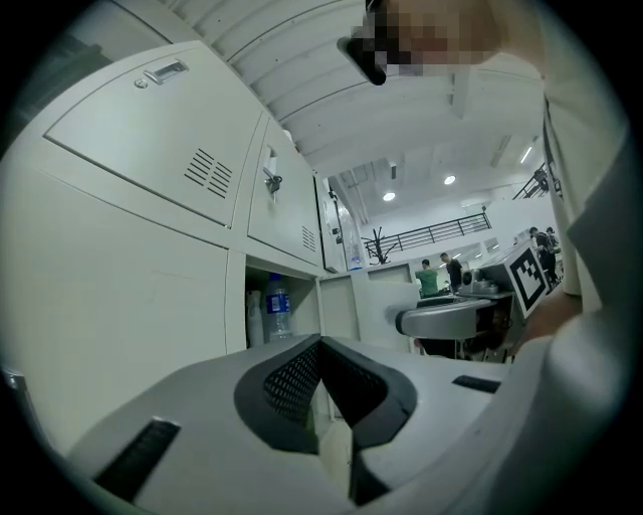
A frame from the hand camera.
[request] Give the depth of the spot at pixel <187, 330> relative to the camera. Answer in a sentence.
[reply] The distance from the camera to the spot at pixel <187, 330> is 11.2 centimeters.
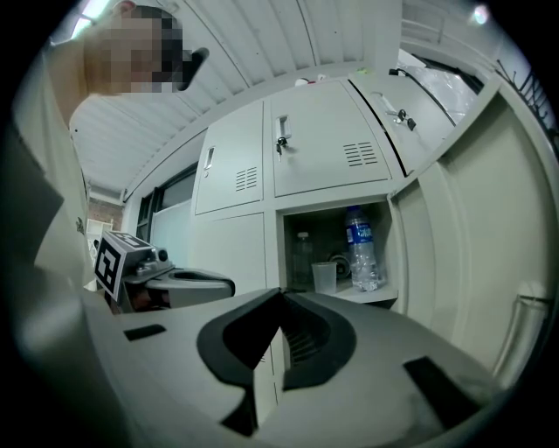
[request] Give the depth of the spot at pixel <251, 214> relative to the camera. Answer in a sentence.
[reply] The distance from the camera to the spot at pixel <251, 214> is 31.6 centimeters.
